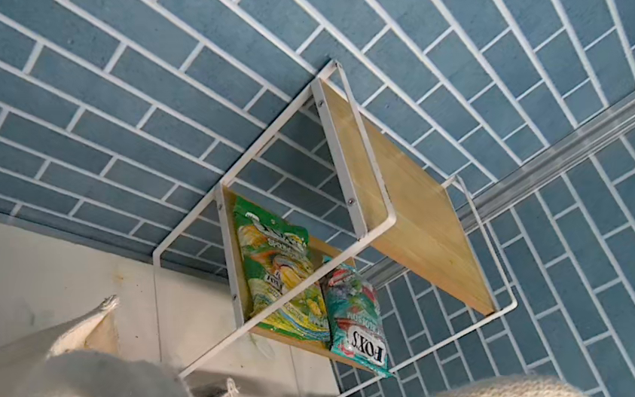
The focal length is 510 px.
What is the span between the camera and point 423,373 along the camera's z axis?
2.985 ft

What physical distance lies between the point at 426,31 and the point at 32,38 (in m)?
0.407

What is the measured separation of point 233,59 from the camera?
564mm

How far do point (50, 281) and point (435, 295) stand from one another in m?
0.659

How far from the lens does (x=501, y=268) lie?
35.23 inches

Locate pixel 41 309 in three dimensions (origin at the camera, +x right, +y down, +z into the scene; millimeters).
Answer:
(-323, 117, 538)

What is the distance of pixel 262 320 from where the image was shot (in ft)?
1.827

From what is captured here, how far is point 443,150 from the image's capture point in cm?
80.8

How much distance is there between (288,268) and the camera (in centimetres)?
61.1

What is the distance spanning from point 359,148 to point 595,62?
0.383 m

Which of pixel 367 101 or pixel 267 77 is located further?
pixel 367 101

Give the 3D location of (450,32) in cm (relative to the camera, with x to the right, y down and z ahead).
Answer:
(13.6, -15.8, 64.6)

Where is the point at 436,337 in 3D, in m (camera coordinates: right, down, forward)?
(0.207, 0.237, 0.919)

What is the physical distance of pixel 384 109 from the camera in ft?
2.299

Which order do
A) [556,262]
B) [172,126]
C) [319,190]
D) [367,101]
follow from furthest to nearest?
[556,262] → [319,190] → [367,101] → [172,126]

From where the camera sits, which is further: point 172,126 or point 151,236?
point 151,236

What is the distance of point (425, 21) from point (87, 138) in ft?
1.264

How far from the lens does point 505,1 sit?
64.5cm

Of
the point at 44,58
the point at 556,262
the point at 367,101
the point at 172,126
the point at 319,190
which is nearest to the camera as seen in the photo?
the point at 44,58

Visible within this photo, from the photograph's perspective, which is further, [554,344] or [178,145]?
[554,344]

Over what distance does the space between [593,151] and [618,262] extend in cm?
16.8

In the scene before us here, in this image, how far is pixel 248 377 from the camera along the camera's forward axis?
2.462 feet

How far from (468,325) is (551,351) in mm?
131
